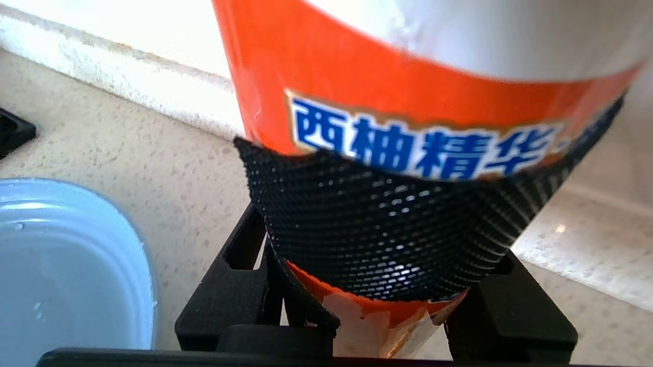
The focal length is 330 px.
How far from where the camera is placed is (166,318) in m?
0.147

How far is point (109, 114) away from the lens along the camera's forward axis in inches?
9.74

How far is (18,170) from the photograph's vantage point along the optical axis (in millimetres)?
211

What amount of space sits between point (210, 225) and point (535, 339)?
157 millimetres

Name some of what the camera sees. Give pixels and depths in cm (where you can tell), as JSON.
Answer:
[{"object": "blue plate", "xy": [66, 276], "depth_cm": 16.4}, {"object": "detergent bottle", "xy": [408, 102]}]

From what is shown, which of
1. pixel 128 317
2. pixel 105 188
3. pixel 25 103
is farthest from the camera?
pixel 25 103

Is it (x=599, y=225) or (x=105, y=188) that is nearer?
(x=599, y=225)

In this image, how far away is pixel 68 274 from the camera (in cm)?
16.4

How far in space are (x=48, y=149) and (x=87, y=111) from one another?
0.042 m

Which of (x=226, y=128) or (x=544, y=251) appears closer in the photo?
(x=544, y=251)

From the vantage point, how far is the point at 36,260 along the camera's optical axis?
0.552ft

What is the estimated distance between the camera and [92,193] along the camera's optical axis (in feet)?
0.529

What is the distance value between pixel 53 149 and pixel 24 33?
131mm

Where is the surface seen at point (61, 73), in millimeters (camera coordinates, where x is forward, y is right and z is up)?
(285, -229, 99)

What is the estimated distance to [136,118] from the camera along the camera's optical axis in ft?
0.800

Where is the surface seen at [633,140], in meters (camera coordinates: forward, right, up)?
(0.131, 0.122, 0.019)

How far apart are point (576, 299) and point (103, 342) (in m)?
0.223

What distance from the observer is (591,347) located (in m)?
0.149
